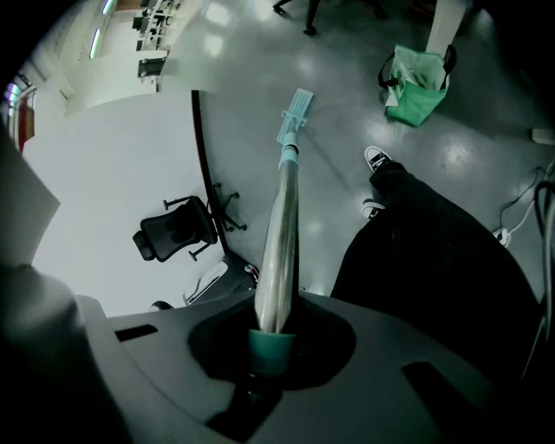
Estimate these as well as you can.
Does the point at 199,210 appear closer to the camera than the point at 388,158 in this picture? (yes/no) No
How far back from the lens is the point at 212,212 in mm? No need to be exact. Around 1529 millimeters
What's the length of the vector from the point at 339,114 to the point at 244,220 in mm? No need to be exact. Around 1353 millimeters
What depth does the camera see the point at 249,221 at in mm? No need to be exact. Around 1472 millimeters
